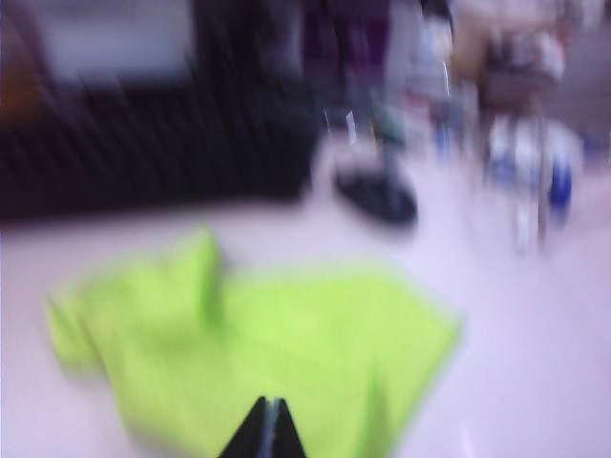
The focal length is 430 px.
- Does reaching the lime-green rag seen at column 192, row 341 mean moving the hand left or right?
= left
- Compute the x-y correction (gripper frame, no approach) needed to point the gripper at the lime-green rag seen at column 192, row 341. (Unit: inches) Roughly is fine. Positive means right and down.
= [-3, 4]
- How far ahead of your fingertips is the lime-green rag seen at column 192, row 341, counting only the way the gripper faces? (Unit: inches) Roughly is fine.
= 5
